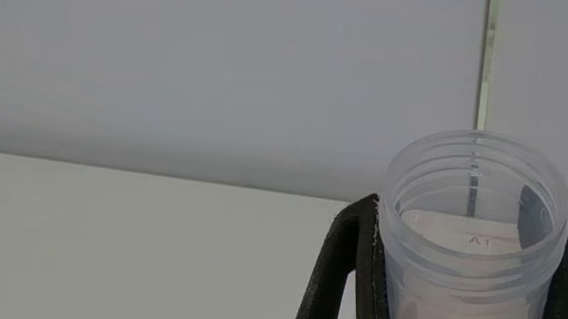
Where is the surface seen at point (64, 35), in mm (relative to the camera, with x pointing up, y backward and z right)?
(55, -319, -98)

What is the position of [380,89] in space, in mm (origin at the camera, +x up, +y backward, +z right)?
(31, -274, 43)

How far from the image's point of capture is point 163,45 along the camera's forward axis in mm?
302

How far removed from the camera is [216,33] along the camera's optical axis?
28.9 cm

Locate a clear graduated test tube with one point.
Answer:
[473,288]

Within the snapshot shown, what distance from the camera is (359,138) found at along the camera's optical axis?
29.0 cm

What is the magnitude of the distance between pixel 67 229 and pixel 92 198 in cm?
2.5

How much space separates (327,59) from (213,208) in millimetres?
90

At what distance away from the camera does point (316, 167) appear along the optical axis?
12.11 inches

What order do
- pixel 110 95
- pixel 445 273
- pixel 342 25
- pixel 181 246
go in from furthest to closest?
pixel 110 95 → pixel 181 246 → pixel 342 25 → pixel 445 273

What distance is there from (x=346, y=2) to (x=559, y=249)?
0.180 metres

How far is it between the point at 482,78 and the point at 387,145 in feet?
0.181

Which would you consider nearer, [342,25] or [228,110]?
[342,25]

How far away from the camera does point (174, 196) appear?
1.042 feet

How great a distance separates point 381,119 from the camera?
0.281m

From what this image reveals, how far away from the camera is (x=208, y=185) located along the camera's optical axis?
1.066ft

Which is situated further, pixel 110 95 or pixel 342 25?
pixel 110 95

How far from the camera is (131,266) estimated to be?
0.908 ft
